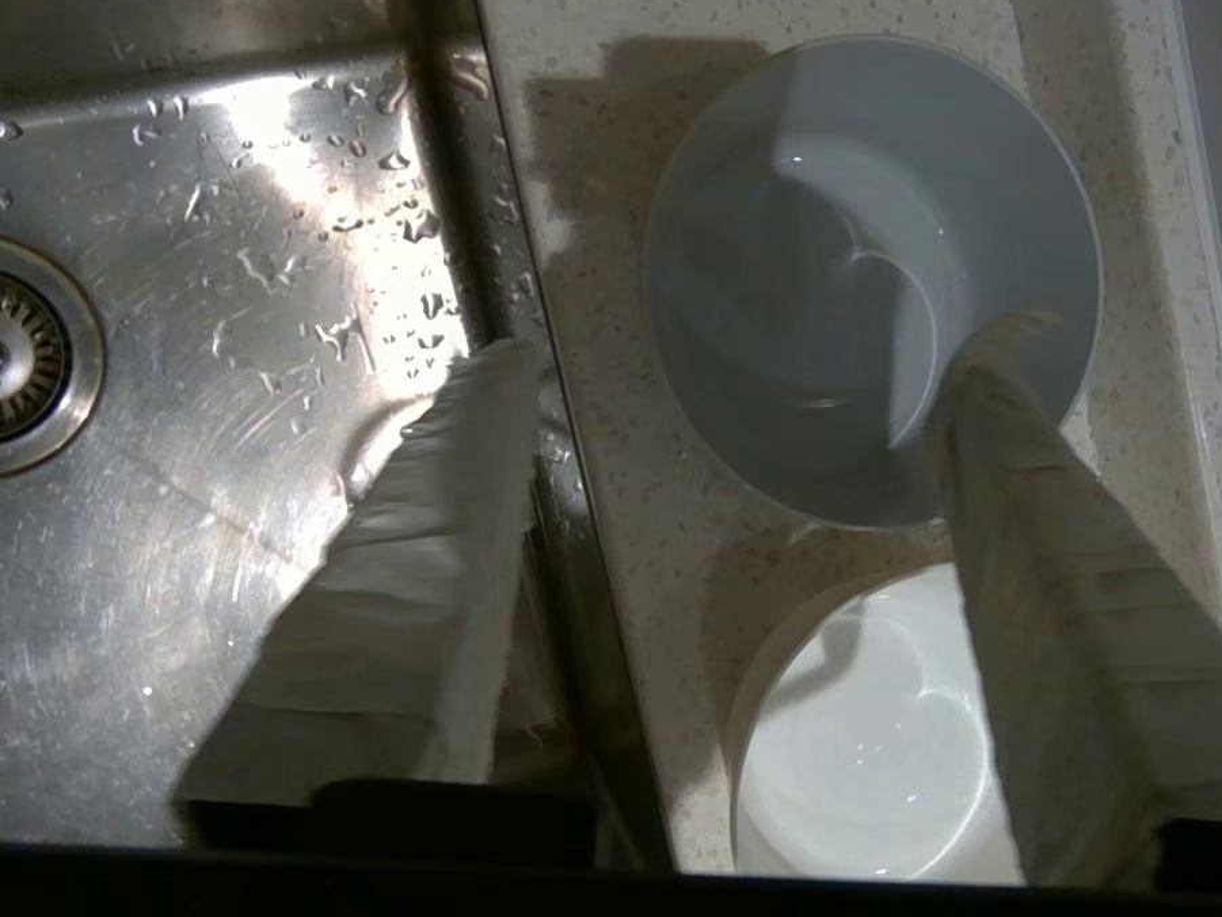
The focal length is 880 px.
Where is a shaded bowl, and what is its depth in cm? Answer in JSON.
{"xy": [840, 200], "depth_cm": 27.2}
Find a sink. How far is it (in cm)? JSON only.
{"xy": [121, 578], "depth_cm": 42.6}
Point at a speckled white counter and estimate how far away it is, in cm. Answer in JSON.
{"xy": [629, 512], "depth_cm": 25.4}
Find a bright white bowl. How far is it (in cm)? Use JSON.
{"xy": [868, 754], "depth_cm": 26.6}
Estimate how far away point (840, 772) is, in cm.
26.3
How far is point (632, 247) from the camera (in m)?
0.258
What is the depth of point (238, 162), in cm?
43.1
